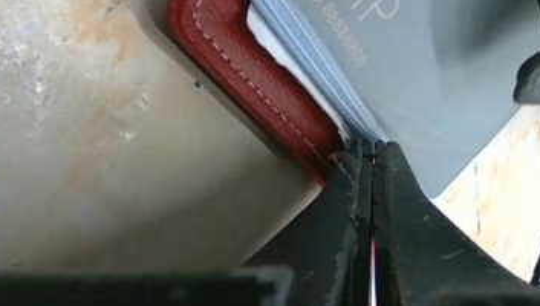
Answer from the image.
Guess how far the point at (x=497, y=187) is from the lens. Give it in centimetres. 23 centimeters
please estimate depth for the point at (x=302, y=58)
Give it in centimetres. 12 centimeters
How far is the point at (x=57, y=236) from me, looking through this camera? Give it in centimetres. 10 centimeters
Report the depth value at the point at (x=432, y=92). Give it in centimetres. 15 centimeters
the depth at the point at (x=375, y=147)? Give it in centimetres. 14 centimeters
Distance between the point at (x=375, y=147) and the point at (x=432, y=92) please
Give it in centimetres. 2 centimeters
